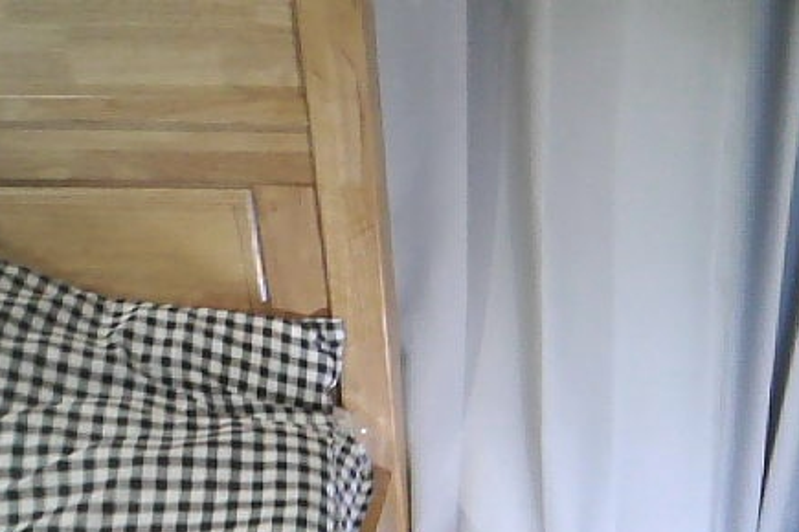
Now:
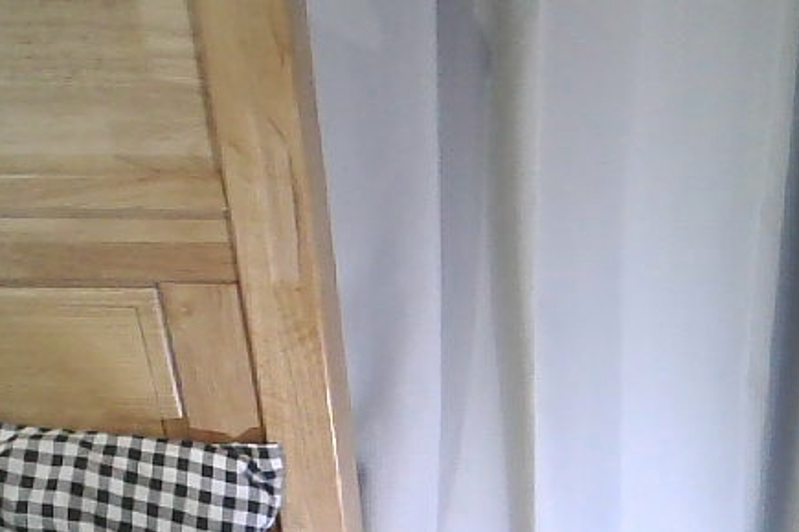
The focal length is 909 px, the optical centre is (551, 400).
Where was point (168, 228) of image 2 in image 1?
[261, 140]
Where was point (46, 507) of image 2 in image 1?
[164, 359]
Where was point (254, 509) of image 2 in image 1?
[322, 370]
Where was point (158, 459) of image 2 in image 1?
[248, 328]
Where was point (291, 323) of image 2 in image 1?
[354, 217]
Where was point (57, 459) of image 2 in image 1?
[171, 324]
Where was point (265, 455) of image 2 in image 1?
[330, 328]
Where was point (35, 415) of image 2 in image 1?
[152, 293]
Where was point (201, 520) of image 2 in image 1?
[281, 375]
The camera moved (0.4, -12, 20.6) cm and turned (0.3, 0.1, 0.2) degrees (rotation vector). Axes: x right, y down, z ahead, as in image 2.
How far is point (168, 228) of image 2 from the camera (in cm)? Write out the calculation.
Match in image 1: (261, 140)
Lens distortion: small
With the camera's turn undone = (261, 140) rotated by (-0.3, -0.1, -0.2) degrees = (259, 146)
Shift in x = 259 − 168 = 91 px
Pixels from centre = 259 − 551 = -292 px
Depth = (focal length × move right − pixels from centre × move ahead) ÷ shift = (909 × 0.4 − (-292) × 20.6) ÷ 91 = (363.6 − (-6015.2)) ÷ 91 = 6378.8 ÷ 91 = 70.1 cm
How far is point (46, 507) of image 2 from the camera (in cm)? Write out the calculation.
Match in image 1: (164, 359)
Lens distortion: small
With the camera's turn undone = (164, 359) rotated by (-0.3, -0.1, -0.2) degrees = (162, 365)
Shift in y = 365 − 507 = -142 px
Pixels from centre = 365 − 400 = -35 px
Depth = (focal length × move down − pixels from centre × move ahead) ÷ shift = (909 × (-12) − (-35) × 20.6) ÷ (-142) = (-10908 − (-721)) ÷ (-142) = -10187 ÷ (-142) = 71.7 cm
